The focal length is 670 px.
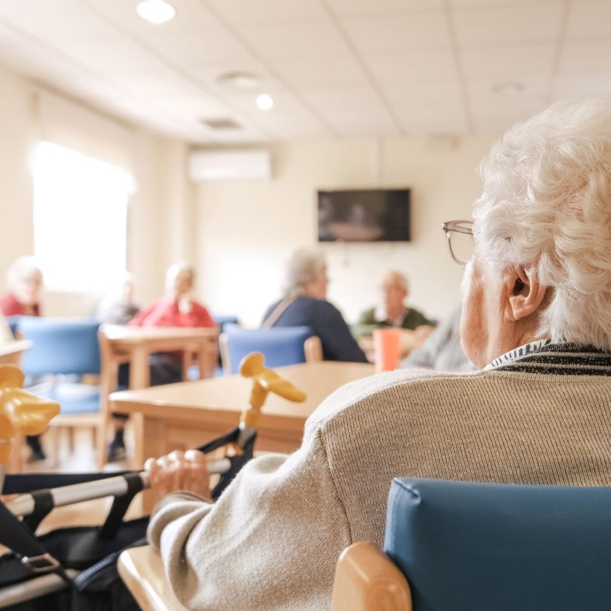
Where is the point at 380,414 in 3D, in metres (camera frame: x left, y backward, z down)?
(-0.07, -0.57, 0.09)

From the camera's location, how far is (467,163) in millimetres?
6383

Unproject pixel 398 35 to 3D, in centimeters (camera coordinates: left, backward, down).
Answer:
(-55, -395, -160)

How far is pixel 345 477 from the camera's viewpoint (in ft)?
1.87

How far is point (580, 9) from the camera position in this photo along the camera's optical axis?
11.6ft

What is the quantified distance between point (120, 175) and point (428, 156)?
2.96 metres

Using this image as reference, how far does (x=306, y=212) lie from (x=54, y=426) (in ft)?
13.3

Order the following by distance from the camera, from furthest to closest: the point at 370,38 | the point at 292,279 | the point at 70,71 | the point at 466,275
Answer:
the point at 70,71, the point at 370,38, the point at 292,279, the point at 466,275

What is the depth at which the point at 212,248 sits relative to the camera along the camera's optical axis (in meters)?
7.12

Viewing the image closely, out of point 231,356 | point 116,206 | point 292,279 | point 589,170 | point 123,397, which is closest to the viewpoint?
point 589,170

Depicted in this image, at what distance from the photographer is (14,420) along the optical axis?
2.67 feet

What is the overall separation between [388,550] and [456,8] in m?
3.64

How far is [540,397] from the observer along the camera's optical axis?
0.59 m

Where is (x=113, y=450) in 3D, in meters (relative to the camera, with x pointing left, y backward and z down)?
(1.11, -3.83, 0.84)

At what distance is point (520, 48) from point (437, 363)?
99.1 inches

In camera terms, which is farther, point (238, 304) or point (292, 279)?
point (238, 304)

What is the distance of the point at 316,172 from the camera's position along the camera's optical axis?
22.4 ft

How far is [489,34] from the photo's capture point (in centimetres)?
391

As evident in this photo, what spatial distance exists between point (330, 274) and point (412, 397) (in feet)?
20.4

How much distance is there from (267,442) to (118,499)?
1.80 feet

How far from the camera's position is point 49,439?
398 cm

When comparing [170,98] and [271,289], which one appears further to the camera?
[271,289]

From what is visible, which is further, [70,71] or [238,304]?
[238,304]
